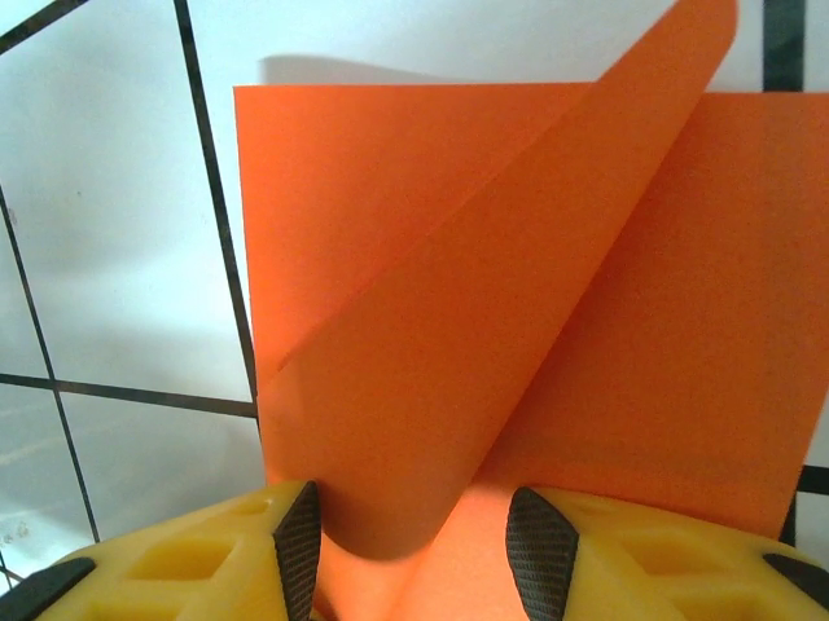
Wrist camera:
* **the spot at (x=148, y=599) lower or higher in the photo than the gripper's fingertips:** Lower.
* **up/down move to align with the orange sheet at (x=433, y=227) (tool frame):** Up by 2 in.
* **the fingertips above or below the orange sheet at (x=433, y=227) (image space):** Below.
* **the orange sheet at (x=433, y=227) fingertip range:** 2 in.
